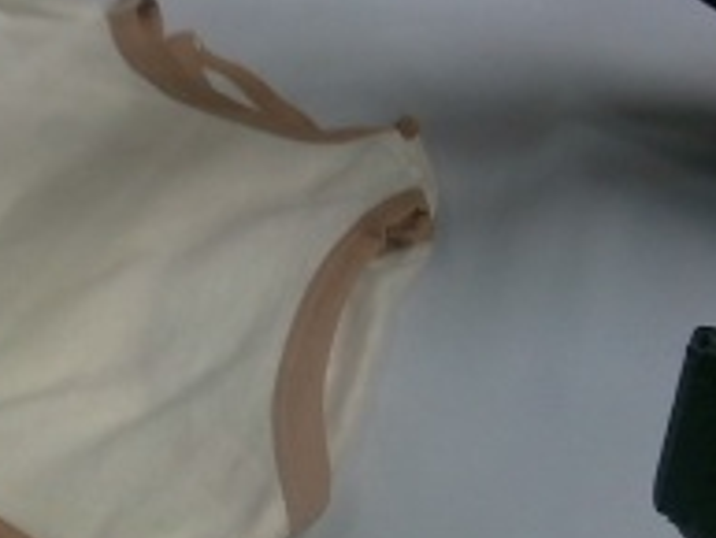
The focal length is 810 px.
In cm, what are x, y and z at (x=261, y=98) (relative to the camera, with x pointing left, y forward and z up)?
(4.0, 33.1, 6.9)

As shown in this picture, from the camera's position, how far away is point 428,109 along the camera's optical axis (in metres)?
0.352

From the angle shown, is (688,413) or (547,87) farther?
(547,87)

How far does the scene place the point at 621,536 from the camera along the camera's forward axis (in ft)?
0.705

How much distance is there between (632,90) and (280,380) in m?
0.253

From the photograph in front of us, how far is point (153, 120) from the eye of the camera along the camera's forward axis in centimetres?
30.7

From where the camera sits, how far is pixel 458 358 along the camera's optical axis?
248 mm

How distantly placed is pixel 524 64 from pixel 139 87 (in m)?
0.180

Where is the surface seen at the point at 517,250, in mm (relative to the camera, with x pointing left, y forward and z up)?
(-53, 294, 6)

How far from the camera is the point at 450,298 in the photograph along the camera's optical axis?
26.7 cm

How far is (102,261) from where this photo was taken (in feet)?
0.802

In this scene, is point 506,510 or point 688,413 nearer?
point 688,413

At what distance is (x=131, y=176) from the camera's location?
0.279m

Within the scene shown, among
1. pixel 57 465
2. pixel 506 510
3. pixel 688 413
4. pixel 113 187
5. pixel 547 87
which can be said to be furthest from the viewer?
pixel 547 87

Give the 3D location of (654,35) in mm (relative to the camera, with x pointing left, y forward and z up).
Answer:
(-144, 447, 116)

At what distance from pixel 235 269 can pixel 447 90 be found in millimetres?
154

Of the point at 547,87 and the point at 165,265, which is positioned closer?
the point at 165,265

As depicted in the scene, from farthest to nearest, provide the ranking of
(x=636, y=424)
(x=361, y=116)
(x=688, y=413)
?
(x=361, y=116) → (x=636, y=424) → (x=688, y=413)

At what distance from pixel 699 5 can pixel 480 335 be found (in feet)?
1.032

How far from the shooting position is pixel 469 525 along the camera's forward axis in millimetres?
206

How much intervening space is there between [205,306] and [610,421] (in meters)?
0.120

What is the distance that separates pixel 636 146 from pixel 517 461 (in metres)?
0.184

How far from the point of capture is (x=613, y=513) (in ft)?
0.720
